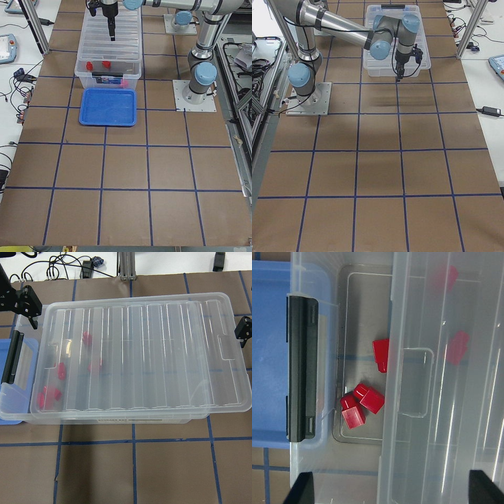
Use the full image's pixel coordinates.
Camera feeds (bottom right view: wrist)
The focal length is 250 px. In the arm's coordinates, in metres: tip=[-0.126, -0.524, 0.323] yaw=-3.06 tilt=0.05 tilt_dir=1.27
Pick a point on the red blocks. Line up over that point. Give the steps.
Red blocks: at (352, 417)
Spot straight below the gripper: (380, 387)
Offset right in the image ≈ -0.053 m
Offset up in the image ≈ -0.047 m
Image right, in the arm's axes = (cos(yaw), sin(yaw)) = (cos(-3.06), sin(-3.06)) = (-0.997, -0.082)
Image up, in the arm's axes = (-sin(yaw), cos(yaw)) = (0.082, -0.997)
Move = offset right · image right + offset up · image up = -0.053 · (-0.997, -0.082) + (-0.047) · (0.082, -0.997) = (0.049, 0.051) m
Goal = tip + move = (-0.126, -0.524) + (0.049, 0.051) = (-0.077, -0.473) m
Distance to move = √(0.049² + 0.051²) = 0.071 m
Lined up before moving (within 0.02 m)? 0.071 ≥ 0.02, so no
